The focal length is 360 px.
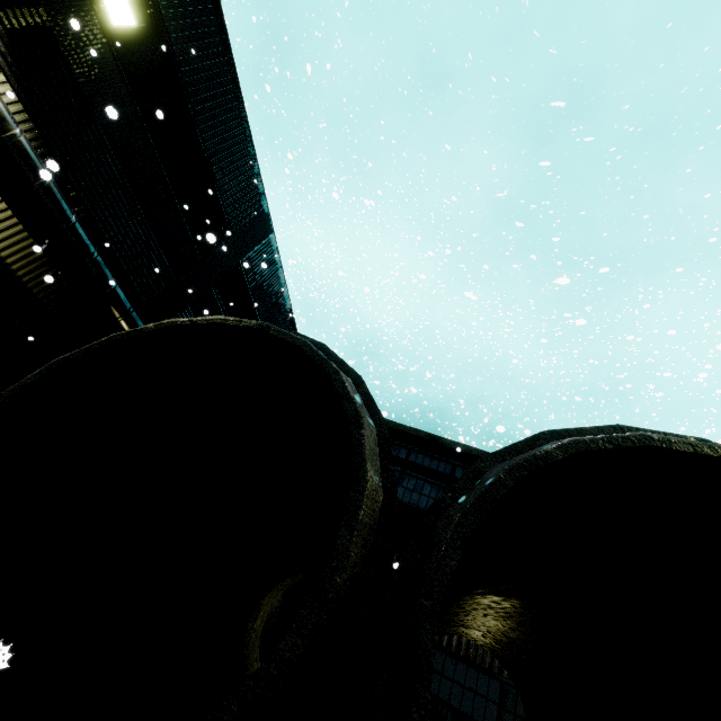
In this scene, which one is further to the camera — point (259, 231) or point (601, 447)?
point (259, 231)

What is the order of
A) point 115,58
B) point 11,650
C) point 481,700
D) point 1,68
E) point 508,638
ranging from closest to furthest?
point 11,650
point 508,638
point 481,700
point 1,68
point 115,58

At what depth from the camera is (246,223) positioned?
1506 cm

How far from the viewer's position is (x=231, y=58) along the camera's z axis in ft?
39.5

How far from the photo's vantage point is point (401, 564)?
1.25 meters

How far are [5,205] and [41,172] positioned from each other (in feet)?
15.8

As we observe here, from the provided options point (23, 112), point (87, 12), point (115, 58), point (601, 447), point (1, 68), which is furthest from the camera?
point (115, 58)

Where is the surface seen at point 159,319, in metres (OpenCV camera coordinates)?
(-6.75, -1.38, 12.09)

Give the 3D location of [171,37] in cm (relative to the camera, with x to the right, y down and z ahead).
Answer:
(-538, -920, 1028)

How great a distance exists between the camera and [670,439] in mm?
1407

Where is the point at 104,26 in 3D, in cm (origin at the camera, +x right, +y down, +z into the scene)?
(-621, -809, 873)

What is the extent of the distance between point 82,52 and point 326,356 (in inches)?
457

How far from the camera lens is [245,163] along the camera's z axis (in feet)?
46.4

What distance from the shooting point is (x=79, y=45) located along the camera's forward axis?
27.5 ft

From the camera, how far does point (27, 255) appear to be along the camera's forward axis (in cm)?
851

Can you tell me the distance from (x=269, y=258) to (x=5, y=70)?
10.3 m

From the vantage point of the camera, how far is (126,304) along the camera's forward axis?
9570 mm

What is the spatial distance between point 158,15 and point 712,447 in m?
14.6

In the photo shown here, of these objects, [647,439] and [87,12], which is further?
[87,12]

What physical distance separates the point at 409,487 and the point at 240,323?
787 cm

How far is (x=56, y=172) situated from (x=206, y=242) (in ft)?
16.9

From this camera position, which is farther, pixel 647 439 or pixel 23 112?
pixel 23 112

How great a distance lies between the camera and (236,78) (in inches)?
490
